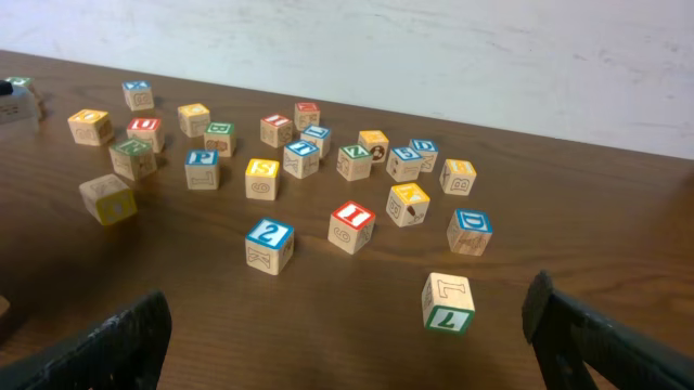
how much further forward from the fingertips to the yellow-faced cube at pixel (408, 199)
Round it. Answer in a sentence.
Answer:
It's 24 cm.
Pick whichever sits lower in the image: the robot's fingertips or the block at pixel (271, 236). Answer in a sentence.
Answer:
In the image, the robot's fingertips appear lower than the block at pixel (271, 236).
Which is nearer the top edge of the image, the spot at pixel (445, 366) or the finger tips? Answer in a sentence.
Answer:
The finger tips are closer to the top edge than the spot at pixel (445, 366).
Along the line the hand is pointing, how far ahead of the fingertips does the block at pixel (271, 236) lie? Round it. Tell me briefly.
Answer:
Looks like 17 cm.
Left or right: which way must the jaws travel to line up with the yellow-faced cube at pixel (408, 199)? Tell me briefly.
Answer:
Right, no doubt.
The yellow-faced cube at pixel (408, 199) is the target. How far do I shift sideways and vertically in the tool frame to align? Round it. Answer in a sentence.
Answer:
The alignment correction needed for the yellow-faced cube at pixel (408, 199) in gripper coordinates is 6 cm to the right and 8 cm down.
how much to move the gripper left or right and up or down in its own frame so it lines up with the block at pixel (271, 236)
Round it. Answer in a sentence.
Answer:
In gripper coordinates, pointing the fingers straight at the block at pixel (271, 236) calls for a shift of 6 cm to the left and 8 cm down.
